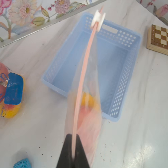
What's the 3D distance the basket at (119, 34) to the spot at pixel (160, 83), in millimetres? 246 millimetres.
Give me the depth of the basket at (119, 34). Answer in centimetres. 47.2 centimetres.
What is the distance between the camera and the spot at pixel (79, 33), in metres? 0.499 metres.
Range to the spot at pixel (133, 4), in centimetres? 64.8 centimetres.
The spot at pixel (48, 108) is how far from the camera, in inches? 15.2 inches.
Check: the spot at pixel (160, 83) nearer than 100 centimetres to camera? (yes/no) Yes.
